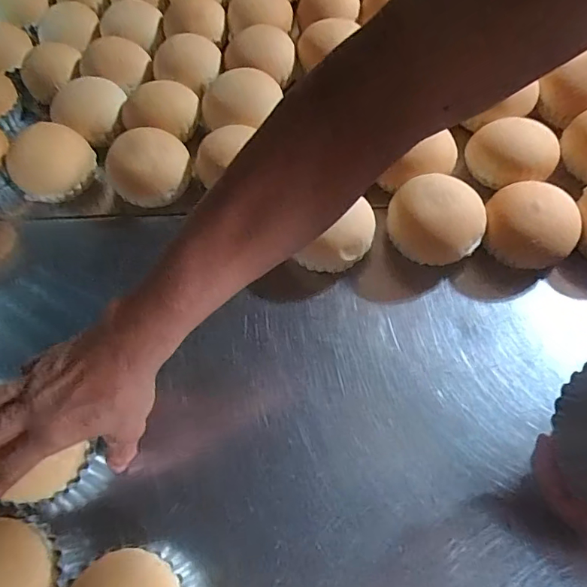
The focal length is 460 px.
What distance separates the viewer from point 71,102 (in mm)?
553

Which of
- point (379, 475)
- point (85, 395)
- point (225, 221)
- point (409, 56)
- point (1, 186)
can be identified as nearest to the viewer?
point (409, 56)

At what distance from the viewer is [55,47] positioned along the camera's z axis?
23.21 inches

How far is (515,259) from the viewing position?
0.44 meters

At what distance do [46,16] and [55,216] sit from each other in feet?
1.07

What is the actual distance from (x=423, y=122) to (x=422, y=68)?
1.07 inches

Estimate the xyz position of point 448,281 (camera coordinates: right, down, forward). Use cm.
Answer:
(15.6, -1.2, 46.3)

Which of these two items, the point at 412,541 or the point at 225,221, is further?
the point at 412,541

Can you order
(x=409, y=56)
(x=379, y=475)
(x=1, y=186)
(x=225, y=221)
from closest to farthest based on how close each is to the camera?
(x=409, y=56)
(x=225, y=221)
(x=379, y=475)
(x=1, y=186)

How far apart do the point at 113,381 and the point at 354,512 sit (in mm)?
222

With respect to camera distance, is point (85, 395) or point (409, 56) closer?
point (409, 56)

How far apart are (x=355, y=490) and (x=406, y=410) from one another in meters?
0.09

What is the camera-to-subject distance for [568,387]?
12.34 inches

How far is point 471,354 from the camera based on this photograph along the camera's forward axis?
0.43 m

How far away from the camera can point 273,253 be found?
30.0cm

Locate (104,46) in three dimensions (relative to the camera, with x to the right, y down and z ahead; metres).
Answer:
(-0.241, -0.314, 0.592)

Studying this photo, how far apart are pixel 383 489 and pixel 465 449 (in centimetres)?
8.0

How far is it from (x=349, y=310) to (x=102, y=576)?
30.0cm

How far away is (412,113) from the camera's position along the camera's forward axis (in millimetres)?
257

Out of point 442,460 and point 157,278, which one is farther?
point 442,460

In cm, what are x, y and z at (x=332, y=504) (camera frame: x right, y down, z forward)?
(3.3, 17.9, 38.5)

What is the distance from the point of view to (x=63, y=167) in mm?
537

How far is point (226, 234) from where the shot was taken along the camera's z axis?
0.937ft
